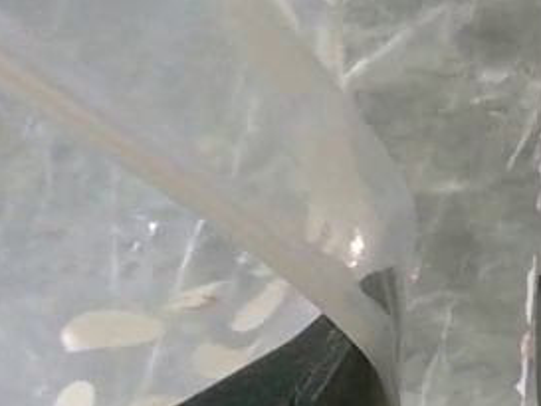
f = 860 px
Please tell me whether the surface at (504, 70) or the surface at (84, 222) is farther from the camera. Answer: The surface at (84, 222).
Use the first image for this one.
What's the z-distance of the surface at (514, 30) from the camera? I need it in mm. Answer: 309 mm.
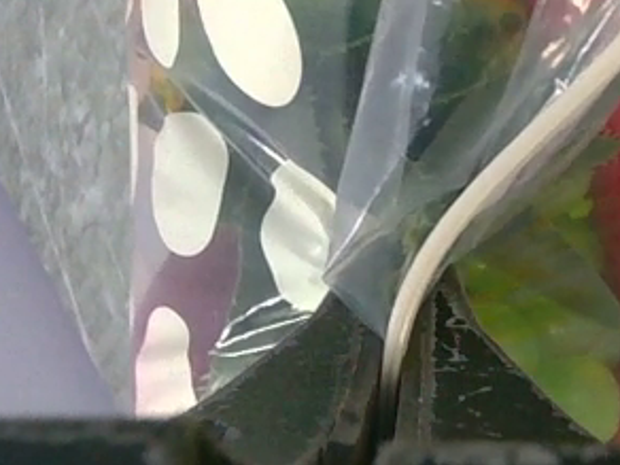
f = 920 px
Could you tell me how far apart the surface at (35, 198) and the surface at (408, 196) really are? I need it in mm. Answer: 513 mm.
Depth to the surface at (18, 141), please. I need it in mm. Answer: 585 mm.
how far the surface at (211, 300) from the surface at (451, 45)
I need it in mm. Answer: 68 mm.
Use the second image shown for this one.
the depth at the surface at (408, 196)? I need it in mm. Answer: 110 mm.
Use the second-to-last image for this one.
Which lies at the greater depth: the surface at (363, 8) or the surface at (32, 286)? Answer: The surface at (32, 286).
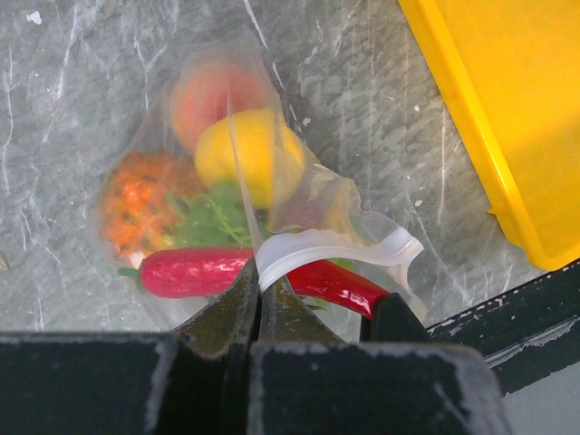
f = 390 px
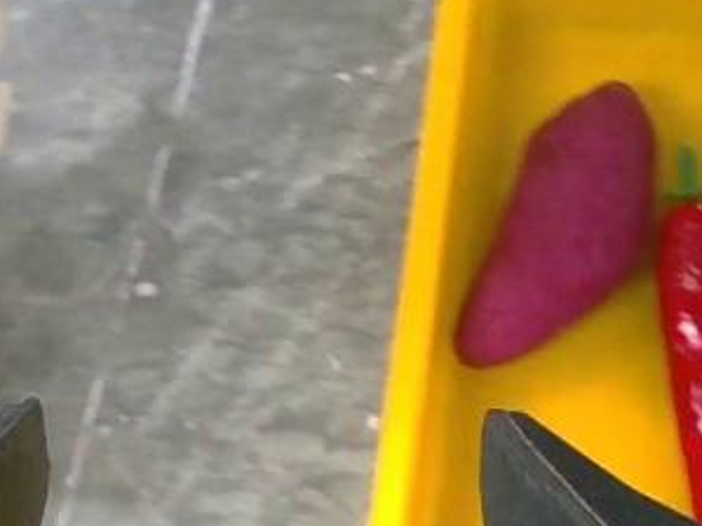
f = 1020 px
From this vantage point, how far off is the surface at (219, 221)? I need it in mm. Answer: 427 mm.
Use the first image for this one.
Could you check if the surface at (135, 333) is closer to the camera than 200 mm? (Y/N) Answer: N.
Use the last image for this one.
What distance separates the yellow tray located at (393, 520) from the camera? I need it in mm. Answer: 325 mm.
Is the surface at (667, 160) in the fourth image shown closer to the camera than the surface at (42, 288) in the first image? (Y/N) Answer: Y.
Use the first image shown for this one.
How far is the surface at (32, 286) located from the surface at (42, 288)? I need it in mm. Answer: 7 mm.
